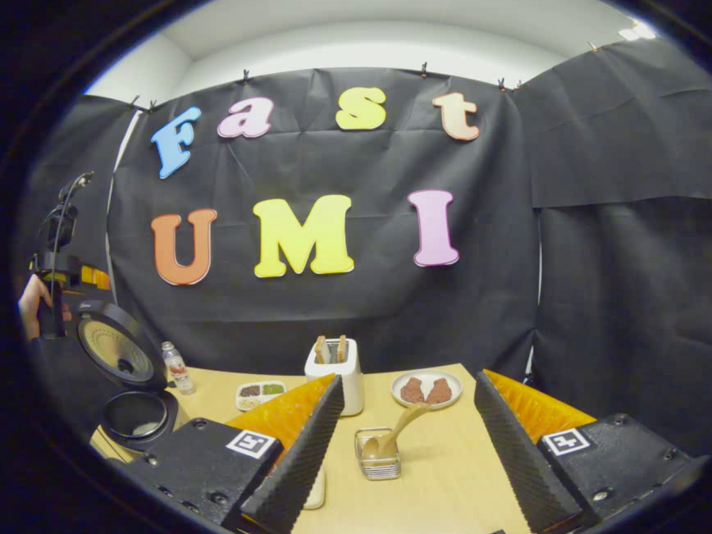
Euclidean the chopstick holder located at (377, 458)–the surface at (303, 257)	73.3 centimetres
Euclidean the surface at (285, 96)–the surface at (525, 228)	122.8 centimetres
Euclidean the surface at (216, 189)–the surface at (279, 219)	30.3 centimetres
